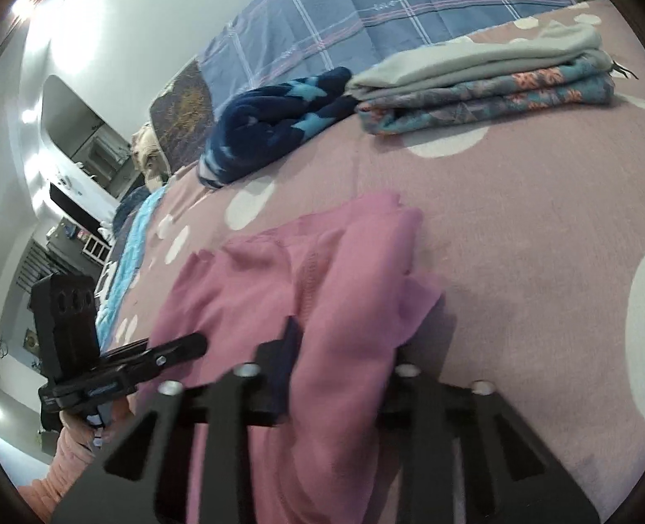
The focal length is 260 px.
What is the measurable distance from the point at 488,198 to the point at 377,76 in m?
0.12

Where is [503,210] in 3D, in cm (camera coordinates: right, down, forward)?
(8.3, -2.3, 9.3)

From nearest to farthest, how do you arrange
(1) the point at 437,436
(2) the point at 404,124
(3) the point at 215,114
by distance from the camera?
(1) the point at 437,436 < (2) the point at 404,124 < (3) the point at 215,114

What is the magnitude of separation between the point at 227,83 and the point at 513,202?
3.565 feet

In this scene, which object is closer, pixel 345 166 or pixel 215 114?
pixel 345 166

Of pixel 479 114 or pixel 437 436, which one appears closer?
pixel 437 436

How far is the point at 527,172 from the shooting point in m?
0.09

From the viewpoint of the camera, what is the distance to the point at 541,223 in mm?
78

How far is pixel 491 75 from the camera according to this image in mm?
101

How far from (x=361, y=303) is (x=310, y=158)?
19.0 cm

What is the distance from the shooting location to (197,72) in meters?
0.81

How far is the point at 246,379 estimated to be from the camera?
0.245ft

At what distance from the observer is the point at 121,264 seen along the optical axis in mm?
669

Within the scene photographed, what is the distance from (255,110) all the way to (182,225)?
0.27 m

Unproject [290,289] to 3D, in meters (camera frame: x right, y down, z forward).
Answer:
(-0.018, 0.015, 0.141)

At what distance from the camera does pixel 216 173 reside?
0.36 meters

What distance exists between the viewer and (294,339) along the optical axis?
10.2cm

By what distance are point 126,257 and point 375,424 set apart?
907 millimetres

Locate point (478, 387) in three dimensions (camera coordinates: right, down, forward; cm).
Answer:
(5.1, 4.1, 6.5)

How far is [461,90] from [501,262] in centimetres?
11.4

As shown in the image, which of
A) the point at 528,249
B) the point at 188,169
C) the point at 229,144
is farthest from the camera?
the point at 188,169

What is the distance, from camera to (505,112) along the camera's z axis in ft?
0.35

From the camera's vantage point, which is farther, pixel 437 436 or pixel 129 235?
pixel 129 235
